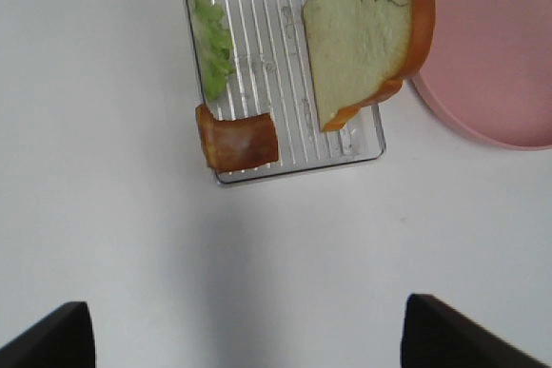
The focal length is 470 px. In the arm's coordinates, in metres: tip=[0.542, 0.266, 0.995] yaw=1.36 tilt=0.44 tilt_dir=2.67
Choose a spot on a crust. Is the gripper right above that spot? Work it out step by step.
Crust: at (422, 16)
Where the gripper would land: (199, 266)
Offset right in the picture ≈ 0.122 m
Offset up in the picture ≈ 0.157 m
Picture right, in the arm's axes = (cos(yaw), sin(yaw)) = (cos(1.36), sin(1.36)) = (0.209, 0.978)
Picture up, in the arm's axes = (-sin(yaw), cos(yaw)) = (-0.978, 0.209)
Move = offset right × picture right + offset up × picture up = 0.122 × (0.209, 0.978) + 0.157 × (-0.978, 0.209) = (-0.128, 0.152) m
New position = tip + move = (0.542, 0.266) + (-0.128, 0.152) = (0.414, 0.418) m
Distance to move = √((-0.128)² + 0.152²) = 0.199 m
Lined up (within 0.02 m)? 0.199 ≥ 0.02, so no
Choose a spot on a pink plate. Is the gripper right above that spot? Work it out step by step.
Pink plate: at (483, 80)
Where the gripper would land: (199, 266)
Offset right in the picture ≈ 0.249 m
Offset up in the picture ≈ 0.169 m
Picture right, in the arm's axes = (cos(yaw), sin(yaw)) = (cos(1.36), sin(1.36)) = (0.209, 0.978)
Picture up, in the arm's axes = (-sin(yaw), cos(yaw)) = (-0.978, 0.209)
Move = offset right × picture right + offset up × picture up = 0.249 × (0.209, 0.978) + 0.169 × (-0.978, 0.209) = (-0.113, 0.279) m
New position = tip + move = (0.542, 0.266) + (-0.113, 0.279) = (0.429, 0.545) m
Distance to move = √((-0.113)² + 0.279²) = 0.301 m
Lined up (within 0.02 m)? 0.301 ≥ 0.02, so no
